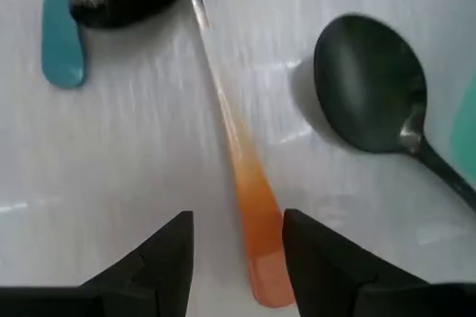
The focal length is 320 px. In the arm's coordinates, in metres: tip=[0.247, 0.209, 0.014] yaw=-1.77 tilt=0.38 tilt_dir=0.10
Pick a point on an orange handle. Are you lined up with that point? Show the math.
Orange handle: at (259, 233)
Spot straight below the gripper: (236, 219)
Gap right in the picture: about 0.009 m
Gap up in the picture: about -0.004 m
Picture right, in the arm's axes = (cos(yaw), sin(yaw)) = (cos(-1.77), sin(-1.77)) = (-0.198, -0.980)
Picture up, in the arm's axes = (-sin(yaw), cos(yaw)) = (0.980, -0.198)
Move = gap right * picture right + gap up * picture up = 0.009 * (-0.198, -0.980) + (-0.004) * (0.980, -0.198) = (-0.006, -0.008) m
New position = tip + move = (0.247, 0.209) + (-0.006, -0.008) = (0.241, 0.201) m
Length of the move = sqrt((-0.006)^2 + (-0.008)^2) = 0.010 m
Lined up (within 0.02 m)? 0.010 < 0.02, so yes
